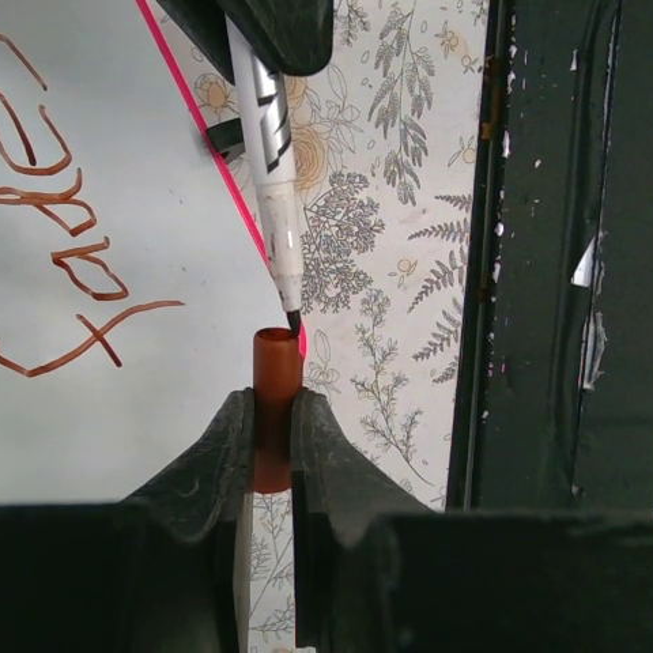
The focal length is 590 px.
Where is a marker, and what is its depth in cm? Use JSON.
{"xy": [260, 89], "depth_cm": 11.6}
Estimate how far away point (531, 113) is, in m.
0.335
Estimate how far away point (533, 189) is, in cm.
34.3
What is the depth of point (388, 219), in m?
0.341
